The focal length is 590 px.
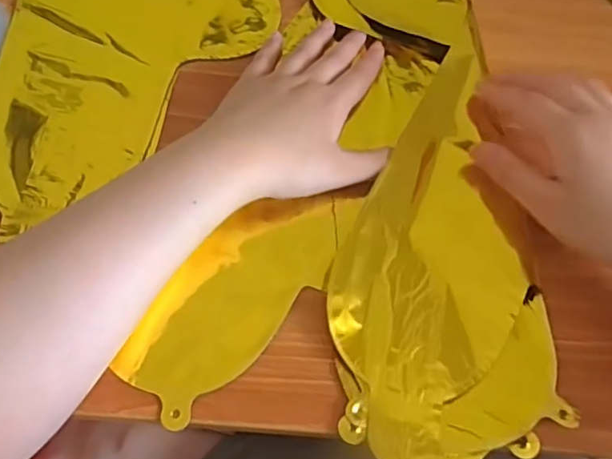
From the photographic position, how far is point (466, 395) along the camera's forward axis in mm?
340

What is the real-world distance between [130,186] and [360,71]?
0.187m

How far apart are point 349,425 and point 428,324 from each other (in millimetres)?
73

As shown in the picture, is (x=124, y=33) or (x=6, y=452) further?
(x=124, y=33)

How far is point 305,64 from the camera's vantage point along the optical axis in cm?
40.8

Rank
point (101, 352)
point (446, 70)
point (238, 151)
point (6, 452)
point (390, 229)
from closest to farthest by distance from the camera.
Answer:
point (6, 452) → point (101, 352) → point (238, 151) → point (390, 229) → point (446, 70)

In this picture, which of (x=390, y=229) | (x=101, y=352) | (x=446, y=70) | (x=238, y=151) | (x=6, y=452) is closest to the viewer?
(x=6, y=452)

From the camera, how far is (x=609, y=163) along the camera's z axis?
13.34 inches

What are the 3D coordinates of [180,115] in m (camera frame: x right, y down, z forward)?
(-0.088, -0.080, 0.406)

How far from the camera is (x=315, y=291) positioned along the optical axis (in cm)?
35.9

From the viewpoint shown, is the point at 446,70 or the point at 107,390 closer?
the point at 107,390

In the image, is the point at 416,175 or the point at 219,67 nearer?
the point at 416,175

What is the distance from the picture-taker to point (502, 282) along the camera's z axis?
1.188ft

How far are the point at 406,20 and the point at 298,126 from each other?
153 millimetres

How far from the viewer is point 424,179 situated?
0.384 metres

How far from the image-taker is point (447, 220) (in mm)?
376

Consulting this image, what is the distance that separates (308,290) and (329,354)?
1.56 inches

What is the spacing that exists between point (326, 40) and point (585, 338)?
261mm

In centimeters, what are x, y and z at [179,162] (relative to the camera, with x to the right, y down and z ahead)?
(-7.2, -3.8, 32.7)

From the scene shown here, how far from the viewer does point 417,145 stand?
1.290 feet

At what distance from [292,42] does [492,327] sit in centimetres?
24.6

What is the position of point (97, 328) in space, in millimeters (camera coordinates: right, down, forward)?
(-107, 50, 300)

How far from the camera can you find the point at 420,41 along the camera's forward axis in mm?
441
